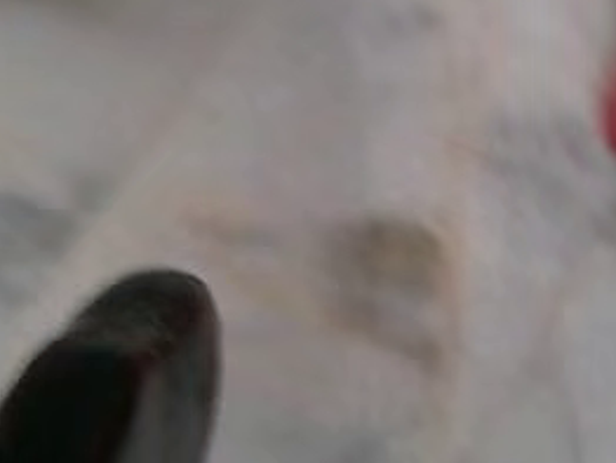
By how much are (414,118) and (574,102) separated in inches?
4.76

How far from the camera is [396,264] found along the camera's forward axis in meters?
0.69

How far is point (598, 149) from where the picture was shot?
2.297 feet

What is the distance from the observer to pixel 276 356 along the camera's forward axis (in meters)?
0.68

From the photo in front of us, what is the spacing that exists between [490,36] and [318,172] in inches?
6.77

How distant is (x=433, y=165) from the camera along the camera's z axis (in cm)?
70.7

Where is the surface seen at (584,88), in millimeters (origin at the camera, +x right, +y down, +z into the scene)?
(209, -108, 714)

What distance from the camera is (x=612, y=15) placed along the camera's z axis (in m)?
0.73

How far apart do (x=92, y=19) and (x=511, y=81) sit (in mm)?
341

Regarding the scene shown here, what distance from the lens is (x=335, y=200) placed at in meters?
0.70

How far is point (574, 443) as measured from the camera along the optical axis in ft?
2.14

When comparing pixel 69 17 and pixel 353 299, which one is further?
pixel 69 17

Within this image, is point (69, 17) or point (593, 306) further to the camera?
point (69, 17)

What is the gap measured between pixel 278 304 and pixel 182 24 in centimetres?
24.8

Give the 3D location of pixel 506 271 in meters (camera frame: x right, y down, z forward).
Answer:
(0.144, 0.029, 0.683)

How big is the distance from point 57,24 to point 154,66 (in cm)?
9.6

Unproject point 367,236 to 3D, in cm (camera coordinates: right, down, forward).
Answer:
(4.5, 0.4, 69.7)

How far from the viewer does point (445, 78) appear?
2.381 feet

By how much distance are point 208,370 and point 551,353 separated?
1.969 ft

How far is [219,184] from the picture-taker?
2.352ft
